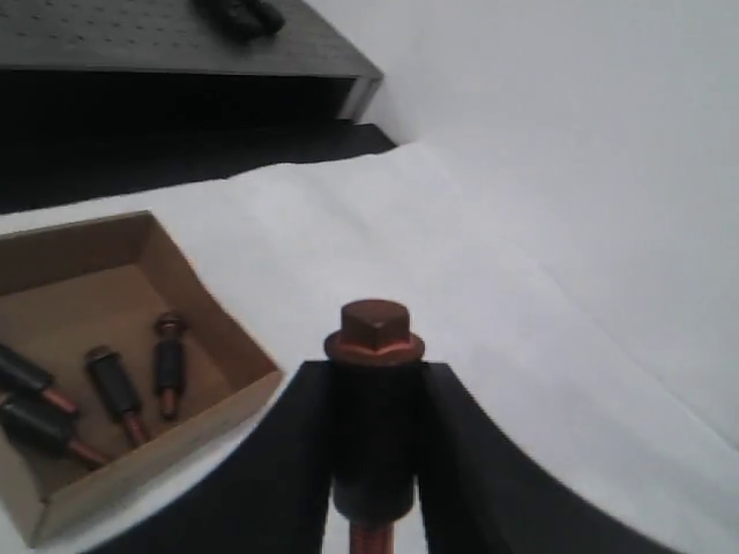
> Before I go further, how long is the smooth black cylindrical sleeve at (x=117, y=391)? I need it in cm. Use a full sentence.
From one end to the other, the smooth black cylindrical sleeve at (x=117, y=391) is roughly 3.5 centimetres.
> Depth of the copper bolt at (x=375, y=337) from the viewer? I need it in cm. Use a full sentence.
From where the picture was taken, the copper bolt at (x=375, y=337) is about 10.5 centimetres away.
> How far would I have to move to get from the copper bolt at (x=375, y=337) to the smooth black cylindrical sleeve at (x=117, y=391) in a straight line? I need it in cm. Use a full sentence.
The vector from the copper bolt at (x=375, y=337) to the smooth black cylindrical sleeve at (x=117, y=391) has a length of 26.5 centimetres.
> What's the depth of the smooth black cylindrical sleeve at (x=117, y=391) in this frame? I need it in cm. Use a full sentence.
From the lens, the smooth black cylindrical sleeve at (x=117, y=391) is about 32.0 centimetres away.
